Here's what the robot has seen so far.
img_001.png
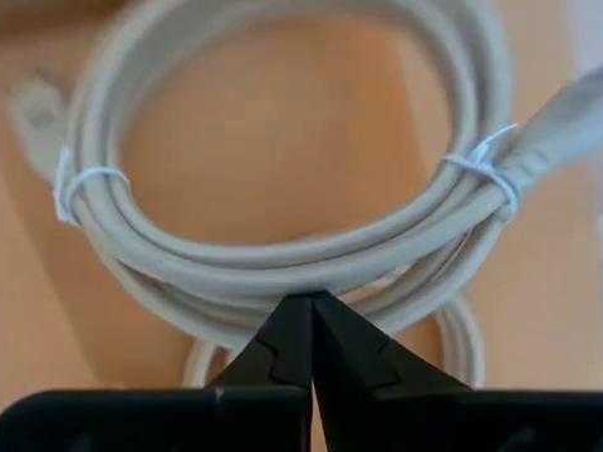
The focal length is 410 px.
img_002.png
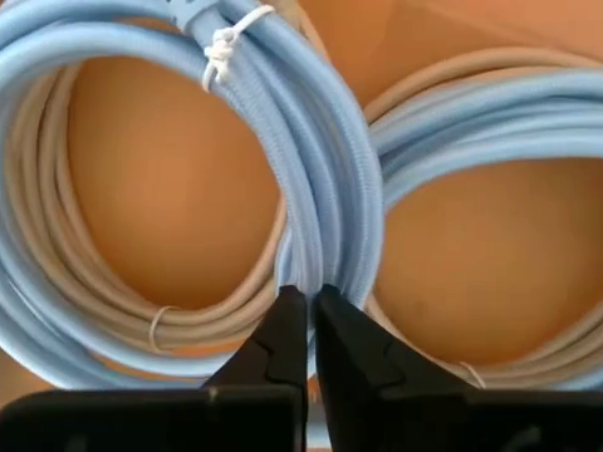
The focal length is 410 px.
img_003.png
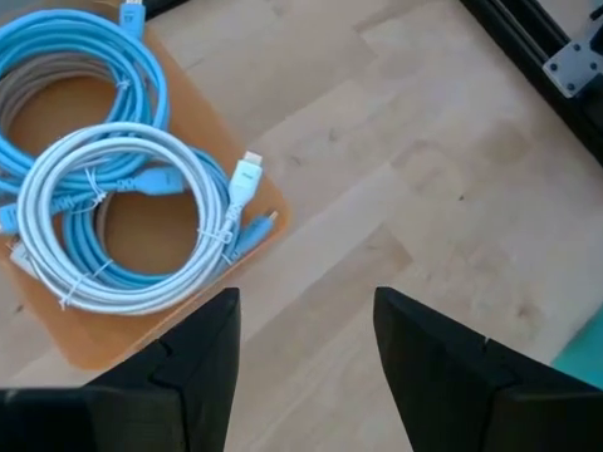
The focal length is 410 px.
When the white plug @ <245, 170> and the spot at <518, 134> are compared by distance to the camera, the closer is the white plug @ <245, 170>.
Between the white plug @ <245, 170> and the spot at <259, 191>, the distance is 8.1 cm.
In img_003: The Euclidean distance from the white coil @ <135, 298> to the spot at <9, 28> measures 20.4 cm.
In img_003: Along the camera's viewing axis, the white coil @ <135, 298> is 26.8 cm out.
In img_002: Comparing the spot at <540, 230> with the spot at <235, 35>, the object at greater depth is the spot at <540, 230>.
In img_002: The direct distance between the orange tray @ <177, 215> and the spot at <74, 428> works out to 13.0 cm.
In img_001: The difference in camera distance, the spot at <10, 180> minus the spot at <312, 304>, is 3.8 cm.
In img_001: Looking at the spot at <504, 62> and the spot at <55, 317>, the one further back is the spot at <55, 317>.
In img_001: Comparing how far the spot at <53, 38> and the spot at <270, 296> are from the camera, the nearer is the spot at <270, 296>.
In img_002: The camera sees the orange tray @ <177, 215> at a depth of 15.9 cm.
